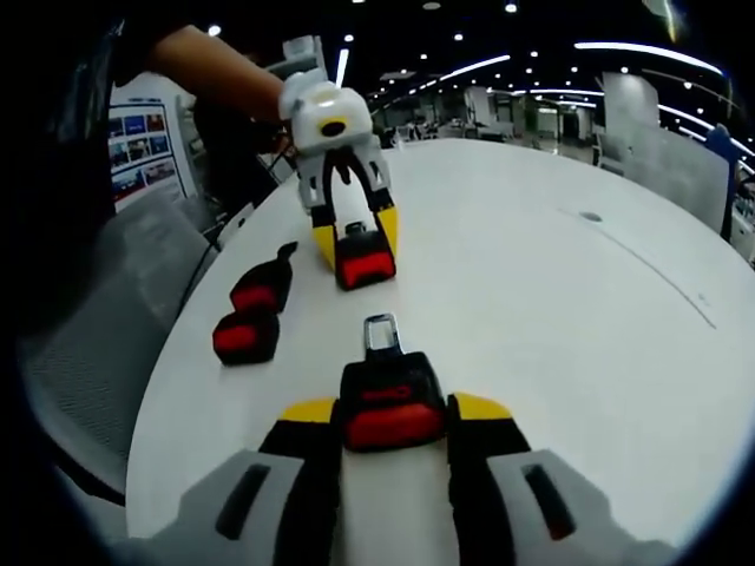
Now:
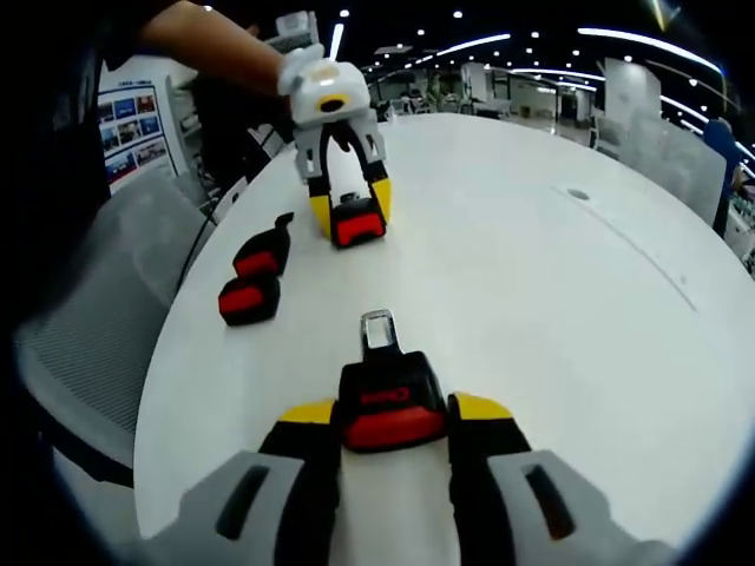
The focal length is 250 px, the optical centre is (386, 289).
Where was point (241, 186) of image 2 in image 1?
[247, 212]
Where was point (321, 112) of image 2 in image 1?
[323, 137]
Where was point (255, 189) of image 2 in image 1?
[259, 216]
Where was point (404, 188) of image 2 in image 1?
[410, 214]
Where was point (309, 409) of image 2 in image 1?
on the gripper
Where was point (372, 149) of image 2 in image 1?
[376, 176]
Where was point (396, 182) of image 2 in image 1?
[402, 210]
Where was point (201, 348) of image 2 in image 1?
[197, 383]
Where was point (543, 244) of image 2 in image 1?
[557, 274]
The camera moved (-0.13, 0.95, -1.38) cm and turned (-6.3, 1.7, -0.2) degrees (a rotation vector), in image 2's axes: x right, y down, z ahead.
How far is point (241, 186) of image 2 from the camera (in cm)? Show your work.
Match in image 1: (247, 212)
Lens distortion: too large to triangulate
Depth ≈ 81.6 cm
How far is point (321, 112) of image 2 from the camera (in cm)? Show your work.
Match in image 1: (323, 137)
Lens distortion: too large to triangulate
Depth ≈ 17.6 cm
